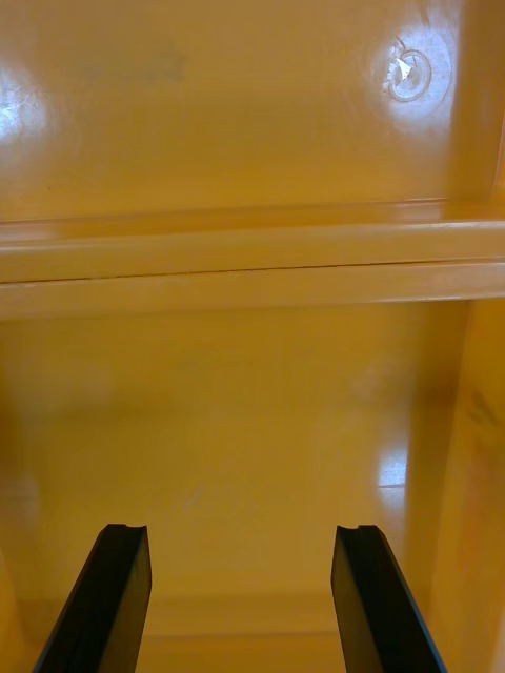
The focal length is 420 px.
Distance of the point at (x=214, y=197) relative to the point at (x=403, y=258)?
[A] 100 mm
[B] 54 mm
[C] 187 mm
A
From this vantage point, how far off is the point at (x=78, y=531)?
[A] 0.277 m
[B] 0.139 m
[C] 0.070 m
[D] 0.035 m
A
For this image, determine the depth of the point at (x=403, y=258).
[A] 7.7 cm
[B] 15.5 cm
B
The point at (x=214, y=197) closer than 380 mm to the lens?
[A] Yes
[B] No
A
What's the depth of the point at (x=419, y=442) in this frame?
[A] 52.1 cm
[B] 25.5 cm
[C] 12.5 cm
B
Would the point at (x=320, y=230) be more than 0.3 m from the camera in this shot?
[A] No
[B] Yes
A
